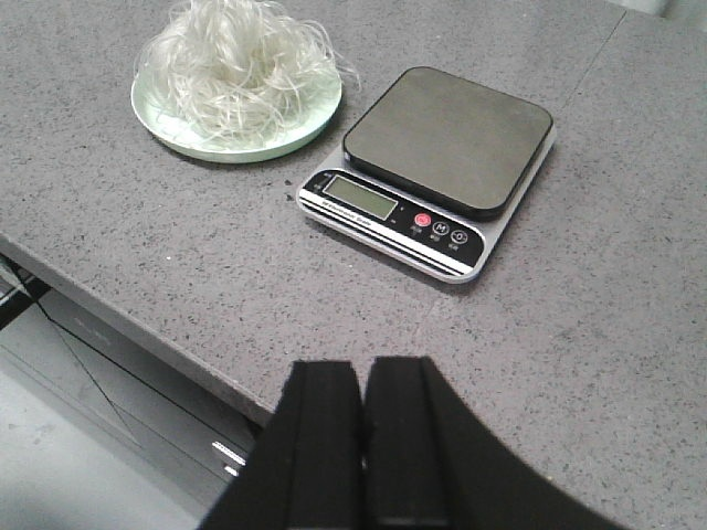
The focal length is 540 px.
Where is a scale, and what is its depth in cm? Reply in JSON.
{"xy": [425, 181], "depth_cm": 40.2}
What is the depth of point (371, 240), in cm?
38.3
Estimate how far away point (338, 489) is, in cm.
7.4
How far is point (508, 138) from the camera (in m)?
0.436
